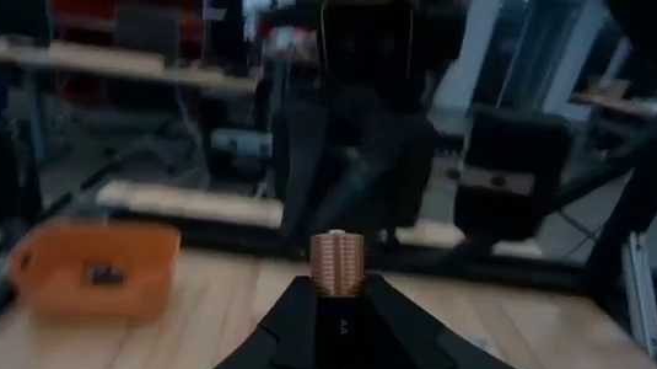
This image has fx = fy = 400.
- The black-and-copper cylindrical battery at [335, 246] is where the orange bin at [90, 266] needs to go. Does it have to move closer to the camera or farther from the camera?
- closer
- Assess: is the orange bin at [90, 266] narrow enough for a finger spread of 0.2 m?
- yes
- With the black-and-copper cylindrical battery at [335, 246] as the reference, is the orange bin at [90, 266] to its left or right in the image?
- left
